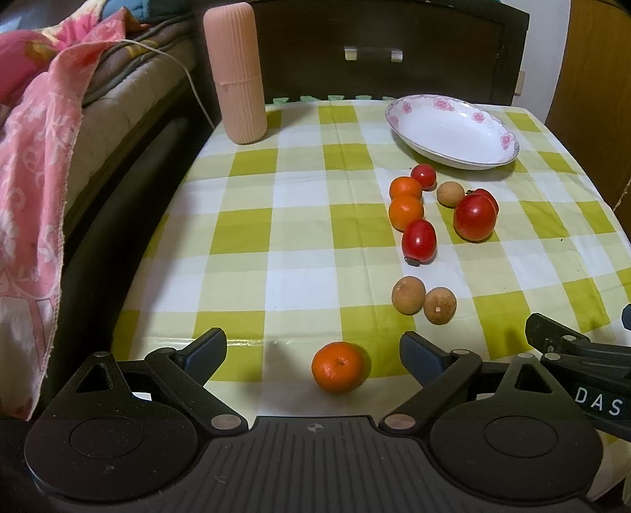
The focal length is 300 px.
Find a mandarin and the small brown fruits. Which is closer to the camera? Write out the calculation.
Mandarin: pixel (338, 367), depth ≈ 16.9 cm
Small brown fruits: pixel (408, 295), depth ≈ 20.6 cm
Compare the depths: 16.9 < 20.6
Answer: mandarin
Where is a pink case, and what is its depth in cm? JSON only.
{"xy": [239, 75], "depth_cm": 28.2}
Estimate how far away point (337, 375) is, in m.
0.168
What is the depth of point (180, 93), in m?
0.364
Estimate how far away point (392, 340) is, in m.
0.205
